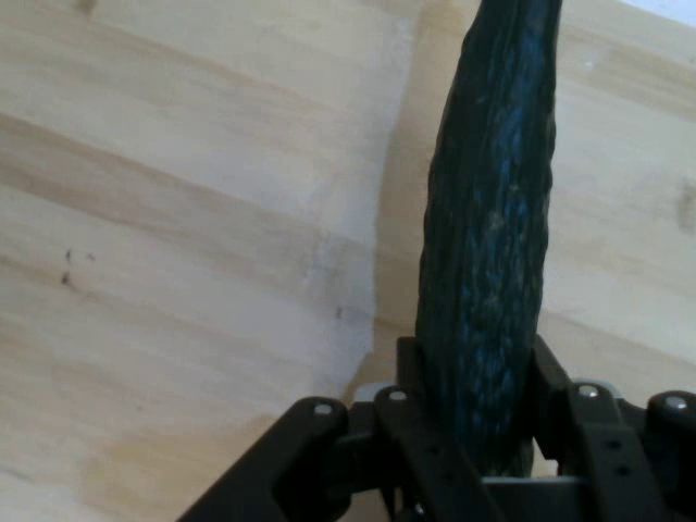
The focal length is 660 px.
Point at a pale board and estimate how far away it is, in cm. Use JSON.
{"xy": [196, 251], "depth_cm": 24.1}
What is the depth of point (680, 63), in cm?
28.0
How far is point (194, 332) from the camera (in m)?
0.23
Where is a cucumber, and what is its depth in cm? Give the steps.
Pixel: (489, 261)
Edges: (423, 230), (547, 239)
Size in pixels = sqrt((547 - 423)**2 + (239 - 230)**2) = 124 px
Actual size ~ 3.0 cm
Depth = focal length * actual size / size in pixels = 660 * 3.0 / 124 = 16.0 cm
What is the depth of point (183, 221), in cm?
24.3
